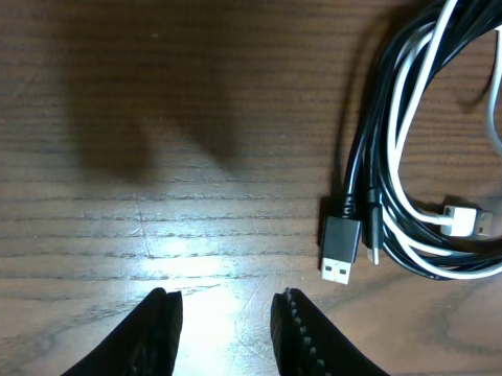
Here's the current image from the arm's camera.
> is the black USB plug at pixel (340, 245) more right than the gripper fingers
Yes
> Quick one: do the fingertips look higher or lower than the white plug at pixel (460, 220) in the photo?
Lower
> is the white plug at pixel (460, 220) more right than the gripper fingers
Yes
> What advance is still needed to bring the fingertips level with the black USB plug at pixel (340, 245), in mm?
Approx. 47 millimetres
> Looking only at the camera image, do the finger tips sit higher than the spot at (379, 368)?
Yes
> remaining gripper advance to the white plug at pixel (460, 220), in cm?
Approx. 6.5 centimetres
